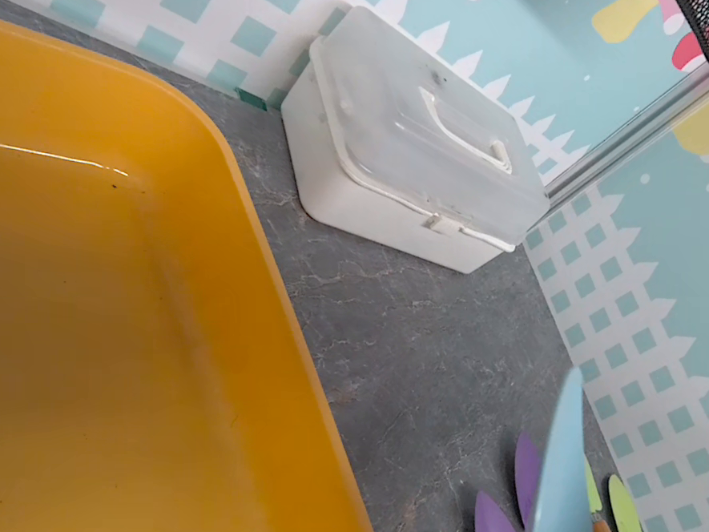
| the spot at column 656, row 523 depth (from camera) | 69 centimetres. |
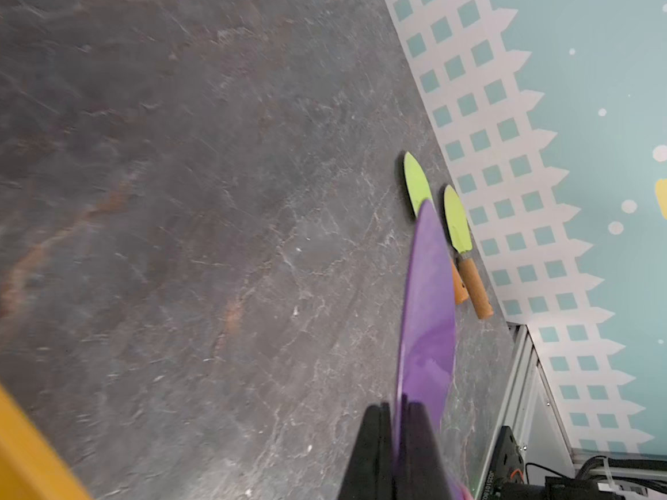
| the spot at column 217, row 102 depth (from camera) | 31 centimetres. |
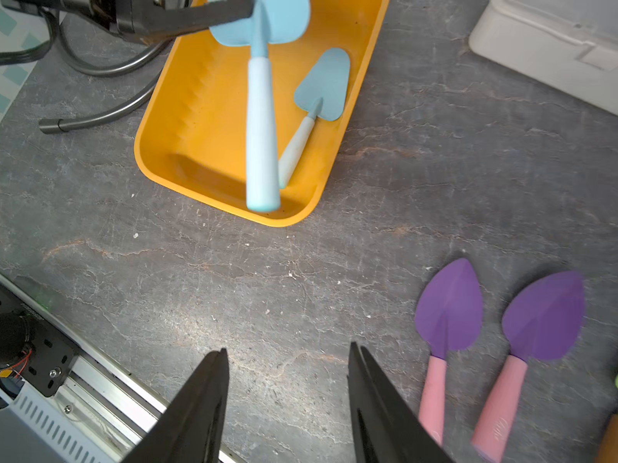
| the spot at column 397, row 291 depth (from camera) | 35 centimetres. |
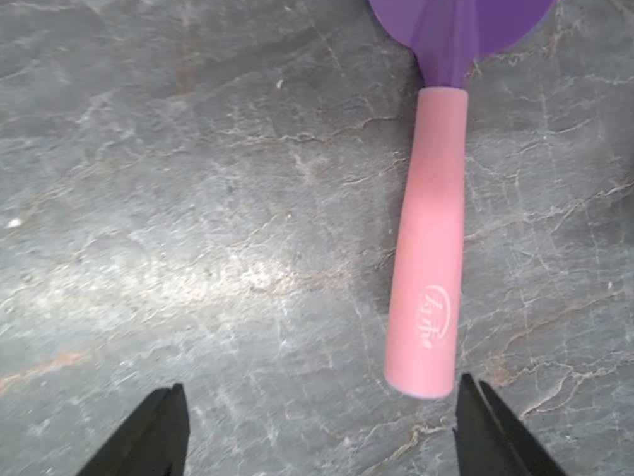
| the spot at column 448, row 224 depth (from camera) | 15 centimetres. |
